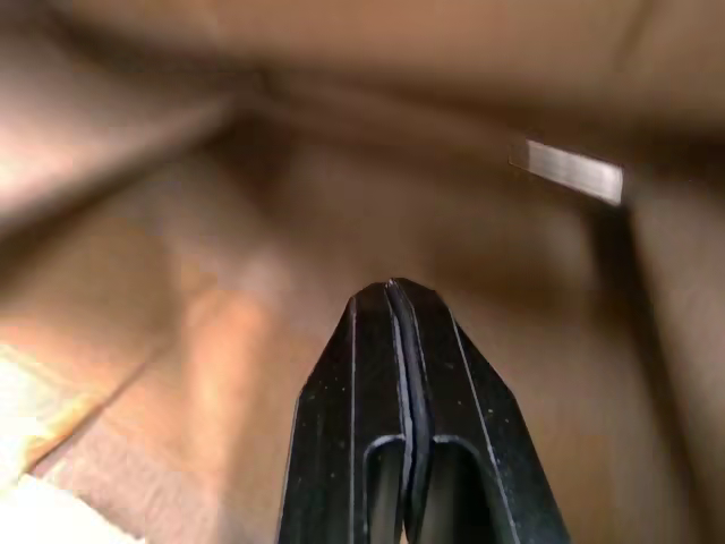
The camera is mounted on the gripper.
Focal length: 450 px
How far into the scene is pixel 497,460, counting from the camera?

About 5.6 centimetres

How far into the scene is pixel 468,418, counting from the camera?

About 6.0 centimetres

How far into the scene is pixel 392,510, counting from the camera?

About 5.9 centimetres

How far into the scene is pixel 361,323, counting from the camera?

About 7.1 centimetres

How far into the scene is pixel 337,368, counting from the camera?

About 6.5 centimetres

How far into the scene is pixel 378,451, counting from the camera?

About 5.8 centimetres

